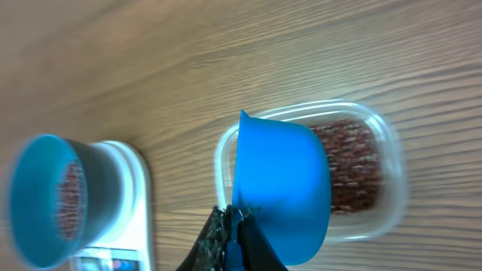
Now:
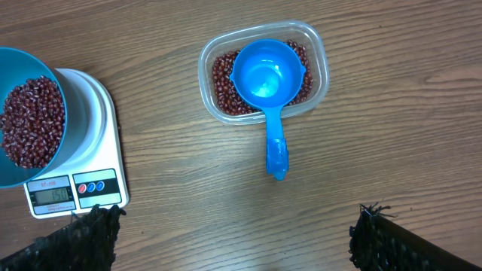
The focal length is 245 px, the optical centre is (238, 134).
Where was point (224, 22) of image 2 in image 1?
[265, 89]
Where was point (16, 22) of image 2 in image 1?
[89, 95]
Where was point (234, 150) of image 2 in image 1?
hidden
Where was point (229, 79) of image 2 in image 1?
hidden
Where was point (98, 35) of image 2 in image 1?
[143, 105]
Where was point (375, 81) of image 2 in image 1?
out of view
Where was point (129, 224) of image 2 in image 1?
out of view
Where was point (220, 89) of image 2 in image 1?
hidden
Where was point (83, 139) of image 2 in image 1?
[113, 219]
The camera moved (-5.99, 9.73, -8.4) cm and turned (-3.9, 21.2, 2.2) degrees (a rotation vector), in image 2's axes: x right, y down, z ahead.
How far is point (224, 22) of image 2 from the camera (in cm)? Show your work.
Same point in image 1: (265, 89)
Lens distortion: small
Without the rotation = (265, 89) rotated by (3.9, -21.2, -2.2) degrees = (170, 70)
Shift in x = 170 − 224 = -54 px
Pixels from centre = 170 − 238 = -68 px
Depth = (focal length × move right − pixels from centre × move ahead) ÷ shift = (245 × (-5.99) − (-68) × (-8.4)) ÷ (-54) = (-1467.55 − 571.2) ÷ (-54) = -2038.75 ÷ (-54) = 37.8 cm
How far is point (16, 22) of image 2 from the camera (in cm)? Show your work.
Same point in image 1: (89, 95)
Lens distortion: small
Without the rotation = (89, 95) rotated by (3.9, -21.2, -2.2) degrees = (-89, 68)
Shift in x = -89 − 16 = -105 px
Pixels from centre = -89 − 238 = -327 px
Depth = (focal length × move right − pixels from centre × move ahead) ÷ shift = (245 × (-5.99) − (-327) × (-8.4)) ÷ (-105) = (-1467.55 − 2746.8) ÷ (-105) = -4214.35 ÷ (-105) = 40.1 cm
